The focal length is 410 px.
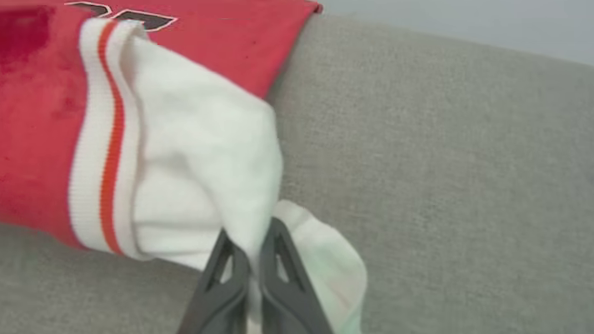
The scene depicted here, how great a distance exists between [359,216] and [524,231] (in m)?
0.084

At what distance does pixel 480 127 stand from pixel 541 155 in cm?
3.8

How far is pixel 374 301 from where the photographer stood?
174 mm

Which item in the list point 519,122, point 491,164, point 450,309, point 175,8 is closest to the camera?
point 450,309

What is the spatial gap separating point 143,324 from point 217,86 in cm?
10.2

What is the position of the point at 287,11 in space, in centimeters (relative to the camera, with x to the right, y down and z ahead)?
(-0.8, -12.2, 33.4)

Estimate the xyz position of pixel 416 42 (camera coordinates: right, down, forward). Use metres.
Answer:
(0.091, -0.095, 0.337)

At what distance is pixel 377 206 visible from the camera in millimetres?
208

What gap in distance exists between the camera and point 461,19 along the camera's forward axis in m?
0.500

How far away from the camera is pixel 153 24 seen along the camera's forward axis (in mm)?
287

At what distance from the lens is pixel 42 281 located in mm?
156

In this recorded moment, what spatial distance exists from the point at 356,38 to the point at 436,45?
0.064 meters

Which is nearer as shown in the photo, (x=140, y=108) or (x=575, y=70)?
(x=140, y=108)

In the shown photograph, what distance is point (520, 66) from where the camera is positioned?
0.331 metres

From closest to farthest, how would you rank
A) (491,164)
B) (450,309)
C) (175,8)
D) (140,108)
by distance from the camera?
(140,108)
(450,309)
(491,164)
(175,8)

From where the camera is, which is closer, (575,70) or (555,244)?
(555,244)

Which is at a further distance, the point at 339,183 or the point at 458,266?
the point at 339,183

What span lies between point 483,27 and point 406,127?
317mm

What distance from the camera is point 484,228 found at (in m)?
0.210

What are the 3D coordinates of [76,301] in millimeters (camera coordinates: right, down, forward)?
(-90, 55, 153)

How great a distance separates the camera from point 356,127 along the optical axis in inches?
9.75

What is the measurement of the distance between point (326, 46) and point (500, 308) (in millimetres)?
208

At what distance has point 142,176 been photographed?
107 millimetres
